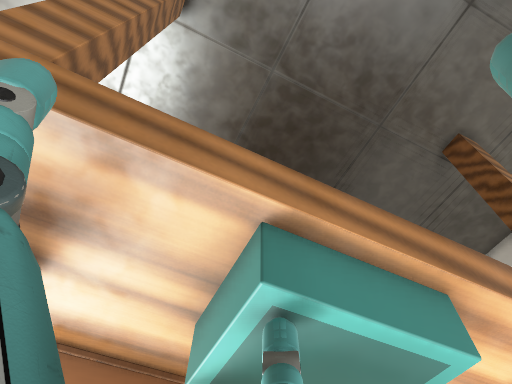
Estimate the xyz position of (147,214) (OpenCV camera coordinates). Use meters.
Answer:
(-0.080, 0.017, 0.265)

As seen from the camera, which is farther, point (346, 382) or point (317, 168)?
point (317, 168)

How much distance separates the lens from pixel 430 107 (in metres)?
1.002

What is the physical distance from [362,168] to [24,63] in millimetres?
1069

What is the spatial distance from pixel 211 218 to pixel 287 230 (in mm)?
58

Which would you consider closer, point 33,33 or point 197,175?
point 197,175

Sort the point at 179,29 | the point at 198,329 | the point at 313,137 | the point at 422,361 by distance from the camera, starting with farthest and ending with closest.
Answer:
the point at 313,137 → the point at 179,29 → the point at 198,329 → the point at 422,361

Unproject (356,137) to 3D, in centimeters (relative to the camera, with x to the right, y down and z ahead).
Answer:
(29.6, -16.0, 105.7)

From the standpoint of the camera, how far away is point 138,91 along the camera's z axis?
0.989m

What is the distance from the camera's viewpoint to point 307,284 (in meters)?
0.234

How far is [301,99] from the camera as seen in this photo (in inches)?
39.16

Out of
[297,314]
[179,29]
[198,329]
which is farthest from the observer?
[179,29]

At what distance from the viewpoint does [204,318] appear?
31.1cm

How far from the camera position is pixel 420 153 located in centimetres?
108.3

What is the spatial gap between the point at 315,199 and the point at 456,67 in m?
0.875

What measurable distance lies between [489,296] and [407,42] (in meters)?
0.781

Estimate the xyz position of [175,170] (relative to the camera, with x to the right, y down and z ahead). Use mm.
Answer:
(-55, -15, 244)

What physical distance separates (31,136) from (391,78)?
993 millimetres

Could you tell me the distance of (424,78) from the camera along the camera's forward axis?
3.141 ft

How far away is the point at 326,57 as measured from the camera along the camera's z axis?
3.055ft

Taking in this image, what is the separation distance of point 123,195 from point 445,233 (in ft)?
4.145

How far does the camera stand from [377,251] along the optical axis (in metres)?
0.283

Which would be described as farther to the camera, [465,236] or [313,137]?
[465,236]
